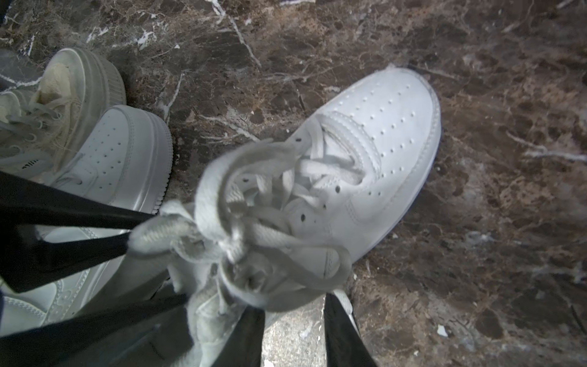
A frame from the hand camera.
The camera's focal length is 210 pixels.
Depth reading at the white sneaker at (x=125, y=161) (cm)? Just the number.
19.2

